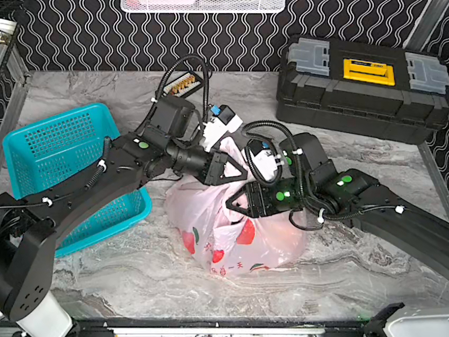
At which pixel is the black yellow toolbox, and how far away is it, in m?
(413, 88), 0.952 m
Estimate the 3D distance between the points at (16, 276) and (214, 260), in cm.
42.6
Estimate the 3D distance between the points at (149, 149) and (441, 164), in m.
0.852
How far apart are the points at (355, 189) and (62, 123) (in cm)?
70.9
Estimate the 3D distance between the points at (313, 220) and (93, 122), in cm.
59.7
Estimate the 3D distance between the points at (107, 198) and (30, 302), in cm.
15.7
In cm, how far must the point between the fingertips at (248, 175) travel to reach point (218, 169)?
7.4
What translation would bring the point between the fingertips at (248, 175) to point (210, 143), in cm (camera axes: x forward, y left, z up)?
-3.9, 7.6, 6.6
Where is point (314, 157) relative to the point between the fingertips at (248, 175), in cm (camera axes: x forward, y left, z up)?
-10.7, -9.3, 4.7
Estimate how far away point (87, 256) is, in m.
0.876
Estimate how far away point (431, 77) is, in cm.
97.1
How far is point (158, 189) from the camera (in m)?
0.983
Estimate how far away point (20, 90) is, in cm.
126.0
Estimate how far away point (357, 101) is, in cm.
97.4
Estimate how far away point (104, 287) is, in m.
0.844
